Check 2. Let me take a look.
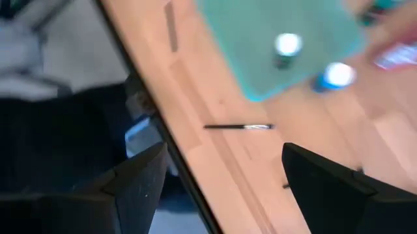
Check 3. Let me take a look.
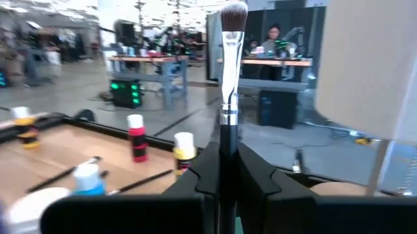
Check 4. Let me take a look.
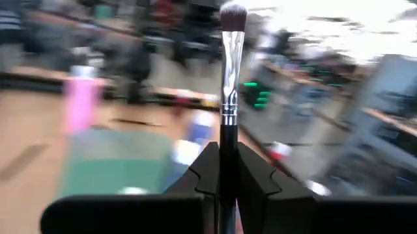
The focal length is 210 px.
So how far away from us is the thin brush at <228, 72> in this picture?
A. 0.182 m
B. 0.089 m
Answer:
B
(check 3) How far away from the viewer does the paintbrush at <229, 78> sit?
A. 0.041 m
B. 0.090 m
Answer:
B
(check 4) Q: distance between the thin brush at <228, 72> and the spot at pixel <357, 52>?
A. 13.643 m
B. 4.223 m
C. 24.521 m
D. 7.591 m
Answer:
B
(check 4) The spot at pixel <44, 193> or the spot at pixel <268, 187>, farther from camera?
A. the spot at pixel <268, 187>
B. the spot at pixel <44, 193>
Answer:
B
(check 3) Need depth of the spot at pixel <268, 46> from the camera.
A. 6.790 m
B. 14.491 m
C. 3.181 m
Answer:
C
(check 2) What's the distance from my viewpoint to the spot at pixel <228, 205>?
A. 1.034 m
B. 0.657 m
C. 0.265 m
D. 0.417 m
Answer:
D
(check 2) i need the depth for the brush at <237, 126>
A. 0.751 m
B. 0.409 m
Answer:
B
